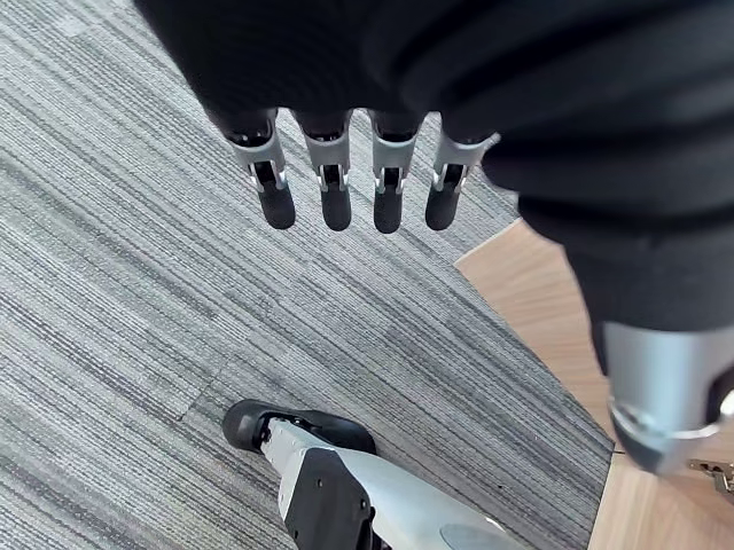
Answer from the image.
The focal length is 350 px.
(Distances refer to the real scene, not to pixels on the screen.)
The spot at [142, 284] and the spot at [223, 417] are 19.9 cm apart.
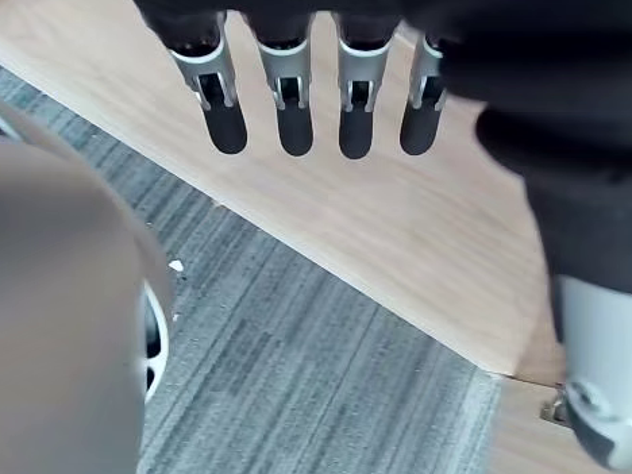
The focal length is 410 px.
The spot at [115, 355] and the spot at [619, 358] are 12.8 cm apart.
